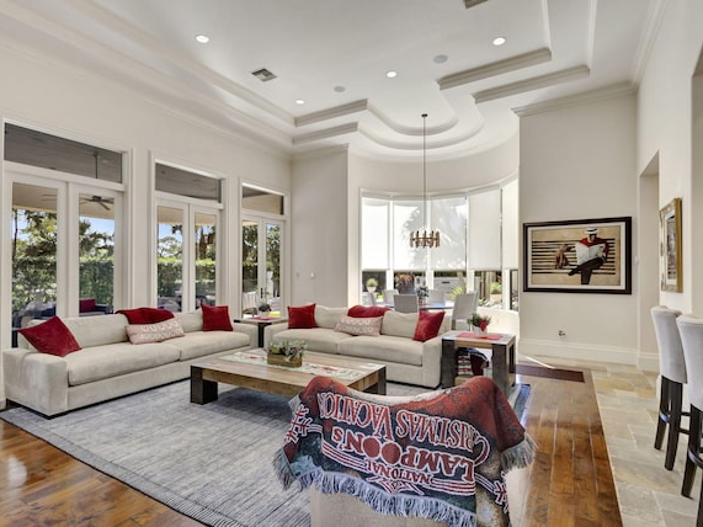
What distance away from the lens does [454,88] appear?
222 inches

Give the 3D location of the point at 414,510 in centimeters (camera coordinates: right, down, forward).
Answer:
(22, 87, 140)

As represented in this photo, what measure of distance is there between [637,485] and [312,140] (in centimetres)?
674

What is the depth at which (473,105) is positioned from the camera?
6256 mm

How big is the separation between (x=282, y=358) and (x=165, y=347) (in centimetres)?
154

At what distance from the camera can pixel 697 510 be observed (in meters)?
2.16

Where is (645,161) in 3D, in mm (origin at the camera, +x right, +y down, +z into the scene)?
(3570, -1233, 4817)

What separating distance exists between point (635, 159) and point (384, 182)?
456cm

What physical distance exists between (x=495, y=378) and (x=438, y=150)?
17.7ft

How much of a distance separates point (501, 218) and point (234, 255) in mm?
5135

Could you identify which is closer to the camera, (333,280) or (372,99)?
(372,99)

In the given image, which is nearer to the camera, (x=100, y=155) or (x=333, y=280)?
(x=100, y=155)

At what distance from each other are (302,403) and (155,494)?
135 cm

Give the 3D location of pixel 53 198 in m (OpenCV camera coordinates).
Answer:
(-3.58, -0.78, 4.76)

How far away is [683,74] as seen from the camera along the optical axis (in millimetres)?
3283

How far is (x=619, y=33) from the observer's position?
429 centimetres

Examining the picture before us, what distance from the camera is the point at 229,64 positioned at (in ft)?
17.1

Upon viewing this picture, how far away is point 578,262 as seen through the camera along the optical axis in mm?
5720

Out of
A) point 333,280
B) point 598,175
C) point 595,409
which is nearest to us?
point 595,409

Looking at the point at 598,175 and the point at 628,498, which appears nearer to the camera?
the point at 628,498

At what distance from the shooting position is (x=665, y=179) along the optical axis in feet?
13.2

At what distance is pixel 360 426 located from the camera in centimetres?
150

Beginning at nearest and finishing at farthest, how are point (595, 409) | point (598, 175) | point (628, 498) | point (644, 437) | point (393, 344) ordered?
1. point (628, 498)
2. point (644, 437)
3. point (595, 409)
4. point (393, 344)
5. point (598, 175)
